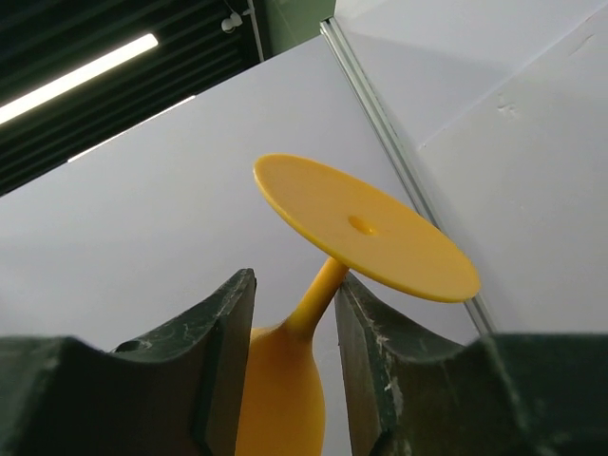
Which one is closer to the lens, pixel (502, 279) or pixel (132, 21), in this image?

Weighing pixel (502, 279) against pixel (132, 21) for camera distance, the nearer is pixel (502, 279).

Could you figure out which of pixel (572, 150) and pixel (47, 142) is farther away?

Seen from the camera, of pixel (572, 150) and pixel (47, 142) the further one is pixel (47, 142).

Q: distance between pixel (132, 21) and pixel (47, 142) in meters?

The segment joining pixel (132, 21) and pixel (47, 142) has a length of 1.07 m.

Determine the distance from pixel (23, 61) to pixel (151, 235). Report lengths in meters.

Measured point to point, pixel (23, 61) and pixel (151, 235) are 1.80 m apart.

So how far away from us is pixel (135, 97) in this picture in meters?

The camera's distance to pixel (135, 97) comes out to 2.55 m.

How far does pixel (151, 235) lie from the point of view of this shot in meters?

The camera's distance to pixel (151, 235) comes out to 0.80 m.

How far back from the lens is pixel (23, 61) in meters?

Pixel (23, 61) lies at roughly 1.91 m from the camera.

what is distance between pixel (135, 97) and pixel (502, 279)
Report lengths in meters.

Pixel (135, 97) and pixel (502, 279) are 2.62 m apart.

